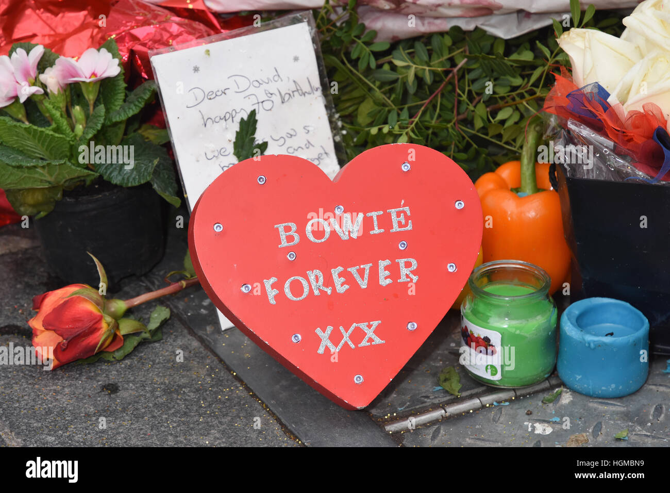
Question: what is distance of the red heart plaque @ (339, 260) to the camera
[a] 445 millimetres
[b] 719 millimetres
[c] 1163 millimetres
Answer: [b] 719 millimetres

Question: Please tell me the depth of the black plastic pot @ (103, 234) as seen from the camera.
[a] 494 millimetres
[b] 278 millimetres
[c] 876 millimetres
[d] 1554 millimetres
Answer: [c] 876 millimetres

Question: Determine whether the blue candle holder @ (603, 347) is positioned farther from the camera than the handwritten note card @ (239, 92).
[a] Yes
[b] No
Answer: [b] No

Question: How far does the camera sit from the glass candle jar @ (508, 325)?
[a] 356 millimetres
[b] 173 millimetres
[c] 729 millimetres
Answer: [c] 729 millimetres

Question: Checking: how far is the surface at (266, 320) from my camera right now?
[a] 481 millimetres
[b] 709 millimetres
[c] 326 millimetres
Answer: [b] 709 millimetres

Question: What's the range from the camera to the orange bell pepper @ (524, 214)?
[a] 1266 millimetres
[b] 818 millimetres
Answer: [b] 818 millimetres

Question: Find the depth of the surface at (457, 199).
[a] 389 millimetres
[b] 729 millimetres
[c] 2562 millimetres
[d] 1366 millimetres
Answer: [b] 729 millimetres

